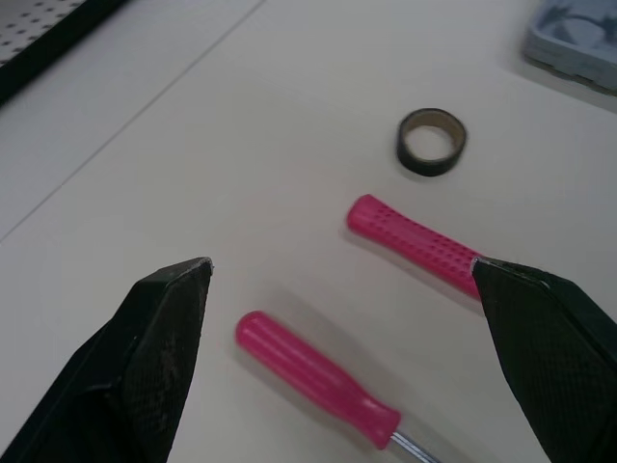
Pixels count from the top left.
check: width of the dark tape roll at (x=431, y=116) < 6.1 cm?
yes
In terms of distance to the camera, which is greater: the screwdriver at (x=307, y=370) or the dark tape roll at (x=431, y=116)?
That would be the dark tape roll.
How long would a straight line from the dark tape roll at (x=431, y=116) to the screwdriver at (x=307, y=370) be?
About 6.5 in, straight-line.
